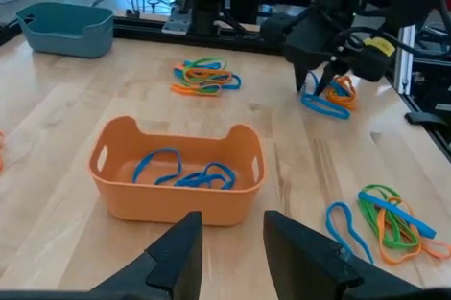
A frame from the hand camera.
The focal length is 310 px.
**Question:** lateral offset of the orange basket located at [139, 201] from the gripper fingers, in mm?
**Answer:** Left 64mm

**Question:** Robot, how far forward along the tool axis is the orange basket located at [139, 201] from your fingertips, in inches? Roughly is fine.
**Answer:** About 6in

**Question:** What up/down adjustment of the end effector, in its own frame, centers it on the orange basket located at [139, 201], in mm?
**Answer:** Down 55mm

